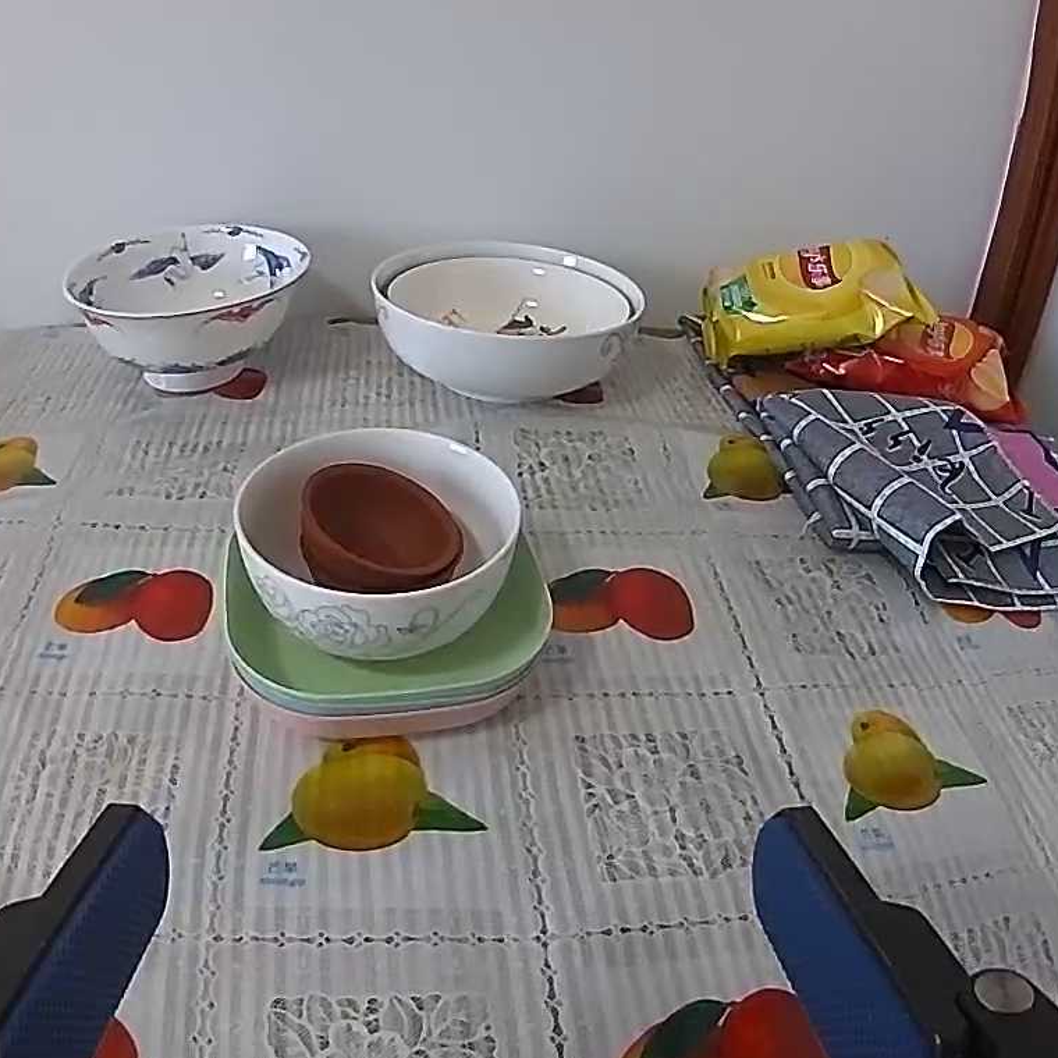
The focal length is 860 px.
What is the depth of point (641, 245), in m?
0.693
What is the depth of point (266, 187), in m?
0.625
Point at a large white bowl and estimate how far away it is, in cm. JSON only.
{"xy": [370, 628], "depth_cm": 32.9}
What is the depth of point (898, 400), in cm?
54.3
